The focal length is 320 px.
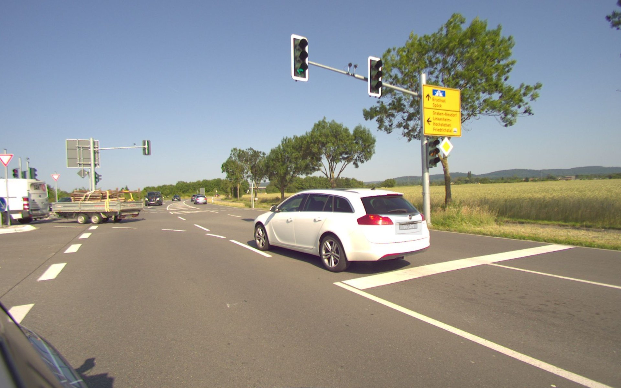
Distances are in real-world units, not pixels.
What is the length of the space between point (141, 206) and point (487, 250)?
15.4 m

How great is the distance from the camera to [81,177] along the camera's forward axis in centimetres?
2681

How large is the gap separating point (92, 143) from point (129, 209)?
15522 mm

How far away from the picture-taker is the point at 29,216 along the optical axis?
16.0 m

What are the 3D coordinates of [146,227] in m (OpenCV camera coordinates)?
(-7.10, 1.50, 14.40)

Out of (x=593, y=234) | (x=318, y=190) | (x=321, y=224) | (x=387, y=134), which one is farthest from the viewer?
(x=387, y=134)

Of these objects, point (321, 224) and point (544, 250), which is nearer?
point (321, 224)

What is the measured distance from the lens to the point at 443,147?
13660 mm

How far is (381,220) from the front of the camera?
5011 millimetres

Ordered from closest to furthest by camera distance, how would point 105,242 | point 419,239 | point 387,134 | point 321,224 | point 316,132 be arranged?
point 419,239 → point 321,224 → point 105,242 → point 387,134 → point 316,132

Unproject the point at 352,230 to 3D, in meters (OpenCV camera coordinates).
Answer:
(0.76, 0.60, 5.32)

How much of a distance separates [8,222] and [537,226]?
24248mm

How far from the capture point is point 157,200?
46278 millimetres

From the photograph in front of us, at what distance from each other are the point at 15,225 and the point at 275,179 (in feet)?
117

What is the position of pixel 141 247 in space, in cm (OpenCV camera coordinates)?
(-450, 146, 886)

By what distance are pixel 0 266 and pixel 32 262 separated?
51cm

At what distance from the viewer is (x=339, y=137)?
1371 inches

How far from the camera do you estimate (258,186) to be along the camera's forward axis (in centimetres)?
6153

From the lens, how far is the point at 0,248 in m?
9.08

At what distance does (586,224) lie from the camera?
14265 millimetres

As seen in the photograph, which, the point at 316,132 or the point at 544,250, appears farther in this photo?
the point at 316,132

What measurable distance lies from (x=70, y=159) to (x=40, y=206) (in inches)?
481
